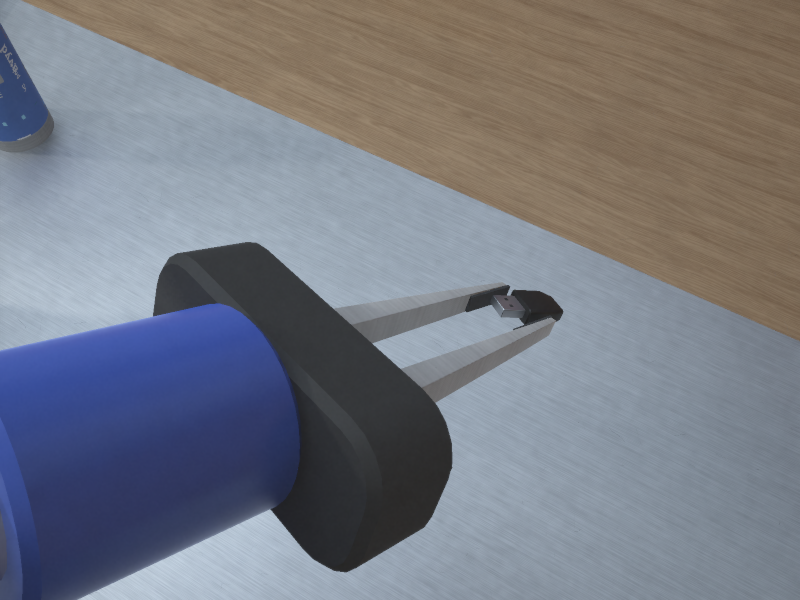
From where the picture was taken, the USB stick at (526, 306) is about 334 mm away.
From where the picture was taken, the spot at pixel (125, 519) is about 174 mm away.
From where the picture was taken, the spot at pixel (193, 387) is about 191 mm away.
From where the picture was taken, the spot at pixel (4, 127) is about 673 mm away.
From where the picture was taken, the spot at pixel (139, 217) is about 661 mm away.
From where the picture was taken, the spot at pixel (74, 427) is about 169 mm away.
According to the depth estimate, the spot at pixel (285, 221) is 659 mm from the camera.
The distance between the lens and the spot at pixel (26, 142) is 695 mm.
